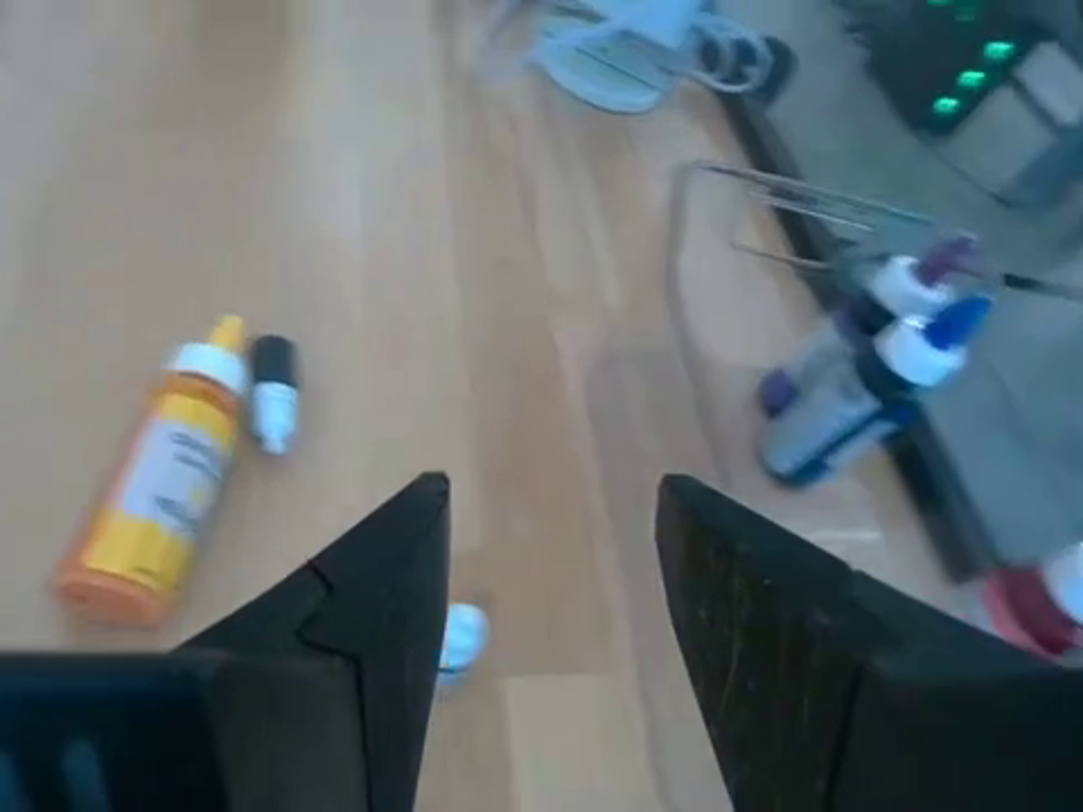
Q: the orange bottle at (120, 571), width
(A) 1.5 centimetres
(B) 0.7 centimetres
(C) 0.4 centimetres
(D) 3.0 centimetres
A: D
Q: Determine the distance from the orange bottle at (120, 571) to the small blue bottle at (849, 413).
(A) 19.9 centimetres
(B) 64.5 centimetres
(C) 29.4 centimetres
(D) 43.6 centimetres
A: C
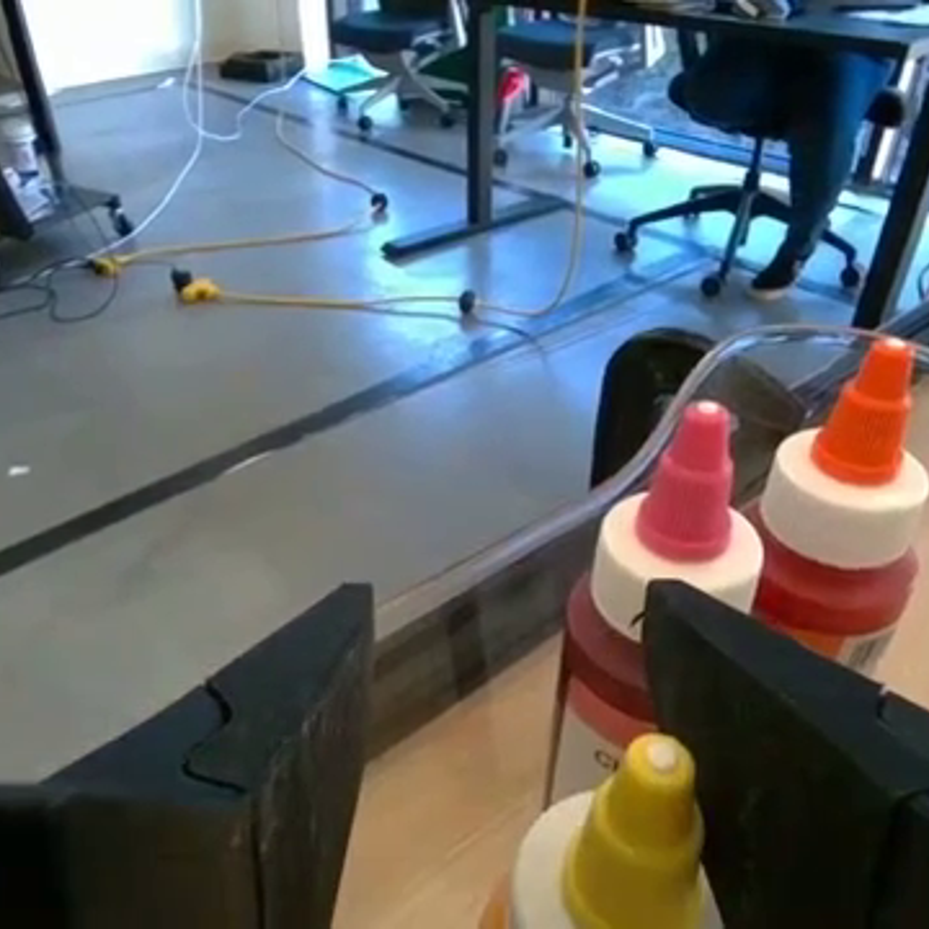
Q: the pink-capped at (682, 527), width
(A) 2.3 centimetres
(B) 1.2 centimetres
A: B
